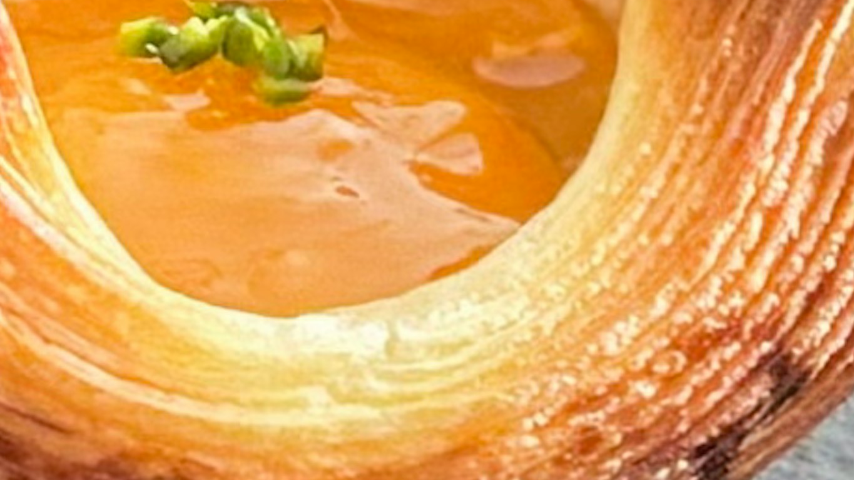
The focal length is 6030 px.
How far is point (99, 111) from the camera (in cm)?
41.1
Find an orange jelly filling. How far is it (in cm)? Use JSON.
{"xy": [398, 50], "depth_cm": 42.3}
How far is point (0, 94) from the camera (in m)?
0.400
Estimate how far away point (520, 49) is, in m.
0.422
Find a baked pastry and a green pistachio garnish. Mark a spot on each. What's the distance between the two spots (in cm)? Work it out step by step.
Baked pastry: pixel (292, 99), depth ≈ 41.1 cm
Green pistachio garnish: pixel (232, 44), depth ≈ 41.3 cm
Gap across the image ≈ 0.5 cm
Depth gap = 41.3 − 41.1 = 0.2 cm
Straight-line distance = √(gap across the image² + depth gap²) = √(0.5² + 0.2²) = 0.5 cm
